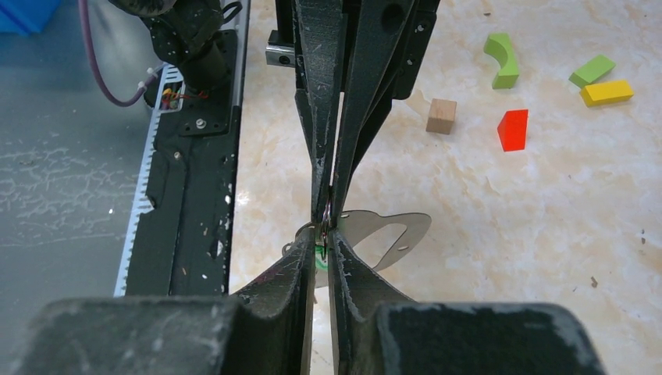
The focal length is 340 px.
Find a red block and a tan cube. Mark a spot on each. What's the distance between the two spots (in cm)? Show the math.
Red block: pixel (511, 129), depth: about 40.0 cm
Tan cube: pixel (442, 107), depth: about 40.9 cm
Offset across the image: about 8.5 cm
Depth offset = 40.9 - 40.0 = 0.9 cm
Total distance = sqrt(offset across the image^2 + depth offset^2) = sqrt(8.5^2 + 0.9^2) = 8.5 cm
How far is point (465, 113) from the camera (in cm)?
43.8
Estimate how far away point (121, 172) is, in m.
0.448
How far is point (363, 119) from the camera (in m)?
0.128
